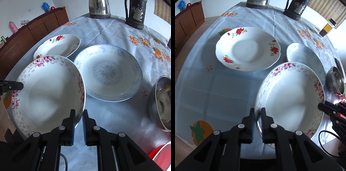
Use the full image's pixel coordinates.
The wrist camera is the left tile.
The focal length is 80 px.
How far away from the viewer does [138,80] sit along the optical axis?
6.65 inches

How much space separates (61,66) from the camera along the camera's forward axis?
0.159 meters

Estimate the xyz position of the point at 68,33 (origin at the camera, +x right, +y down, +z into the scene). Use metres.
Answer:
(-0.078, -0.263, 0.350)

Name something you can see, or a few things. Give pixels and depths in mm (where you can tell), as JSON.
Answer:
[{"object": "steel bowl", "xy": [167, 104]}, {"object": "blue-patterned plate", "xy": [108, 72], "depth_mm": 209}]

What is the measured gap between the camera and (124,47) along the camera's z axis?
10.22 inches

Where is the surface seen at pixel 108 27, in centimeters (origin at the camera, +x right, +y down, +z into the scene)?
(12.8, -31.2, 35.3)

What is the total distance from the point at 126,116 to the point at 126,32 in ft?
1.277

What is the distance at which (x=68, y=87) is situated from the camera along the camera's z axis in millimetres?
153

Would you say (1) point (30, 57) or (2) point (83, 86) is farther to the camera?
(1) point (30, 57)

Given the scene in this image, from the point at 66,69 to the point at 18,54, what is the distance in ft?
6.236

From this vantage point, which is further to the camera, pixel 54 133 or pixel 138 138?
pixel 138 138

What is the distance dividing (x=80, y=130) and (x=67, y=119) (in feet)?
0.269

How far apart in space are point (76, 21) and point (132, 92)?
536 millimetres

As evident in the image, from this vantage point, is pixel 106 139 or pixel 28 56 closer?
pixel 106 139

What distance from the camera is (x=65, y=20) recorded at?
5.945 feet

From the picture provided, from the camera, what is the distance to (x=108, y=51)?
0.231 metres

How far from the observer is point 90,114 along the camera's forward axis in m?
0.169

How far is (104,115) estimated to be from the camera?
16.5 centimetres
